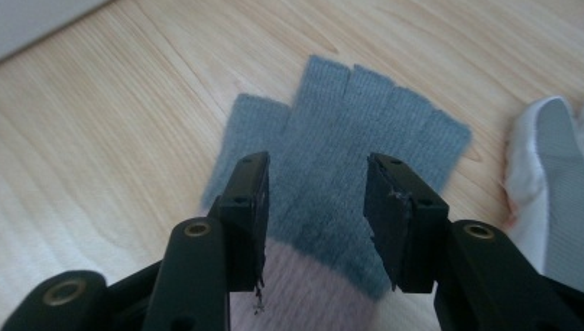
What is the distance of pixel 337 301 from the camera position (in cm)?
13.4

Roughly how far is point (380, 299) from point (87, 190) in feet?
0.469

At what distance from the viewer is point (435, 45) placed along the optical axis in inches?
7.57

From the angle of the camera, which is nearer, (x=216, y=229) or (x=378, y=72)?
(x=216, y=229)

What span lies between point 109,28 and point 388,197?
19.0cm

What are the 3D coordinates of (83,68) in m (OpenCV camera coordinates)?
(-0.116, -0.054, 0.172)

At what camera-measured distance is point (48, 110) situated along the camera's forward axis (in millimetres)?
161

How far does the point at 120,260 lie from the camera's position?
5.33 inches

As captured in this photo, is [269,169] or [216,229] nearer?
[216,229]

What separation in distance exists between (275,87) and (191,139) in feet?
0.176

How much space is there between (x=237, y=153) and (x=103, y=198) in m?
0.066

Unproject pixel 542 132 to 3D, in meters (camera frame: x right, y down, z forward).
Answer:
(0.116, -0.015, 0.146)

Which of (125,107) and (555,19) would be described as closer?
(125,107)

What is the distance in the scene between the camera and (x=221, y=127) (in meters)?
0.163

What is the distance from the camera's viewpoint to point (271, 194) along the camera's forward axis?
135 millimetres

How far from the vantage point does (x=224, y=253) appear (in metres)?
0.061

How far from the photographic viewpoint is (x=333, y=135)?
0.151m
